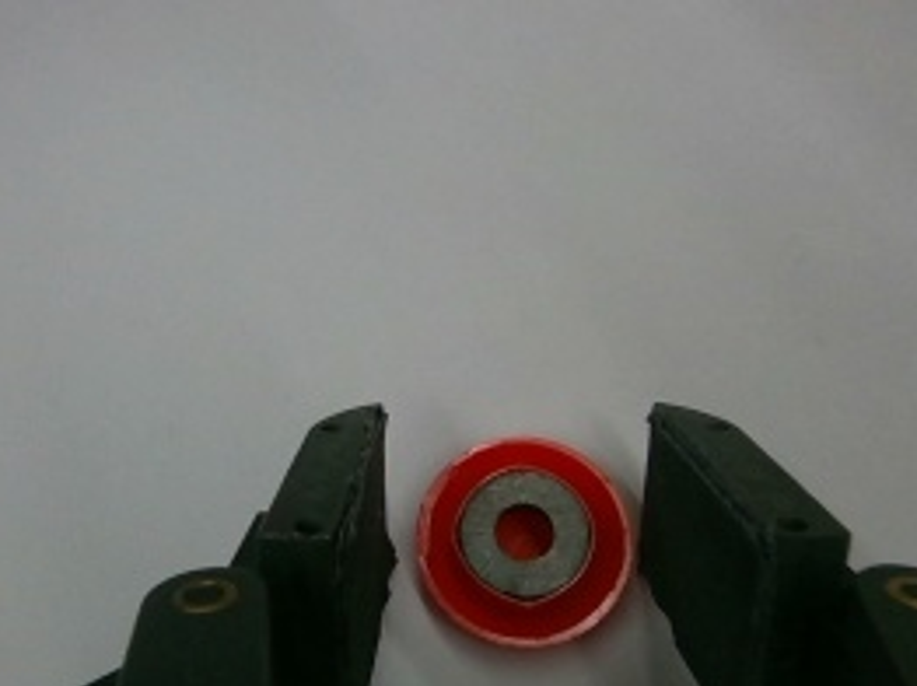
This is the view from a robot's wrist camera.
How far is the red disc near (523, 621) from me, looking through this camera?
0.100 metres
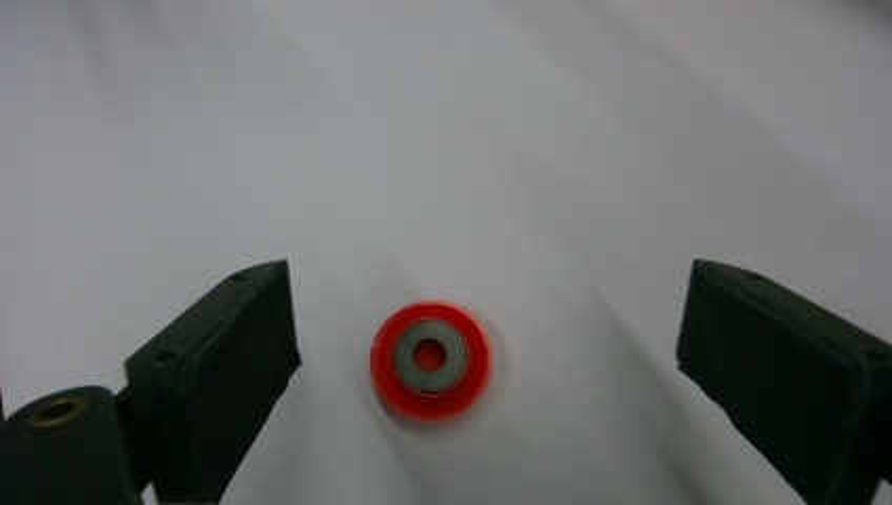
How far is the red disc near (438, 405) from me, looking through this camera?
0.106 metres
